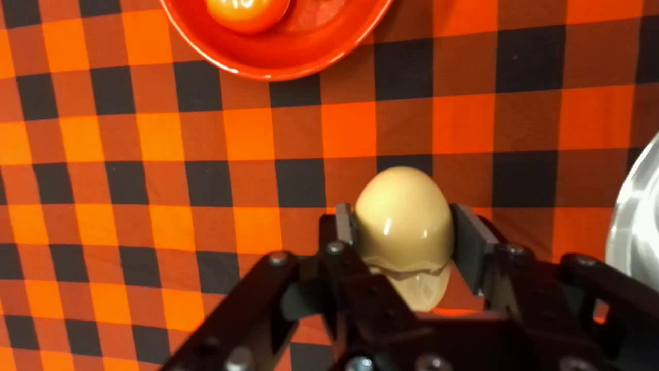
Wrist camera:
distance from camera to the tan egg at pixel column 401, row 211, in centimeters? Approximately 15.2 centimeters
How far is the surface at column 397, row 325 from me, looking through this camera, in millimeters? Approximately 86 millimeters
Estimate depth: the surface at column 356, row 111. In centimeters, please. Approximately 28.3 centimeters
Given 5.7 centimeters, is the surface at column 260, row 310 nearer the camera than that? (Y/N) N
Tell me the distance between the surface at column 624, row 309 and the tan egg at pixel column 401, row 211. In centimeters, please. Approximately 7.5 centimeters
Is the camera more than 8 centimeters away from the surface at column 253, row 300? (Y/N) Y
